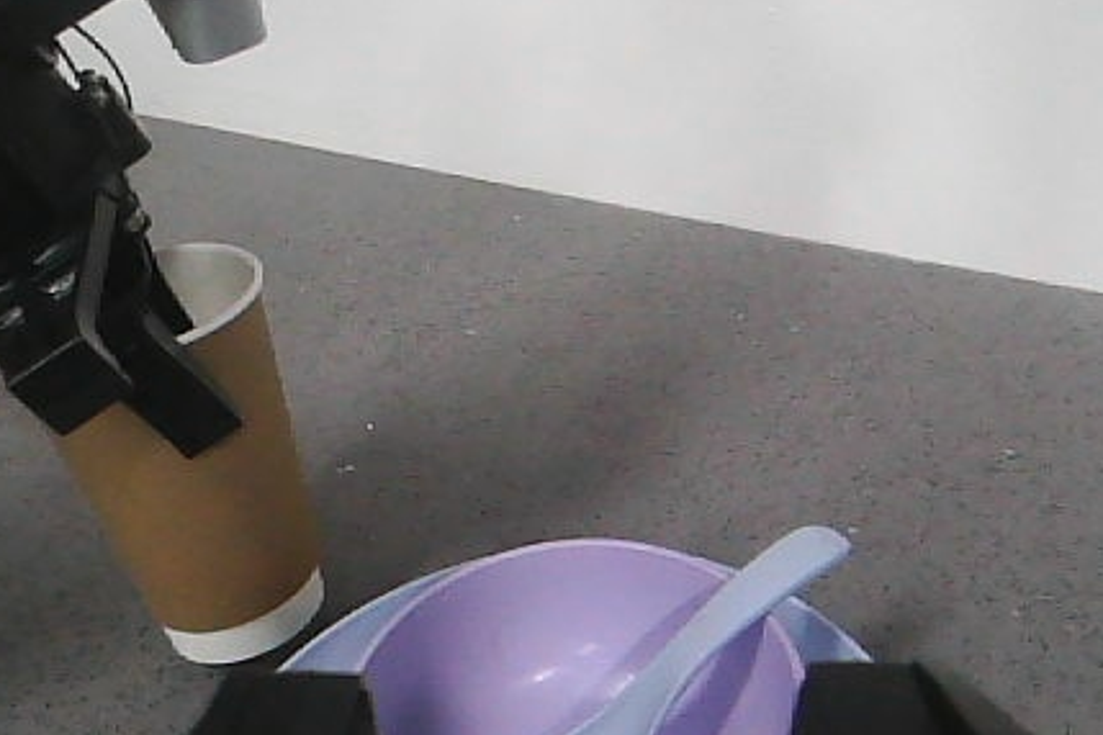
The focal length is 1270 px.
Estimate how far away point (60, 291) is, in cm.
32.5
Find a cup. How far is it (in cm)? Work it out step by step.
Pixel: (214, 533)
Endpoints: (78, 481), (292, 435)
Size in the image = √((292 - 78)² + (481 - 435)²) = 219 px
Real size ≈ 6.7 cm
Depth = focal length × real size / size in the image = 1270 × 6.7 / 219 = 38.9 cm
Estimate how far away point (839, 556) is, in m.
0.39
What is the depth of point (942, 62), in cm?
61.4
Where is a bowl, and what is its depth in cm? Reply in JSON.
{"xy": [518, 643], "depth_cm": 42.4}
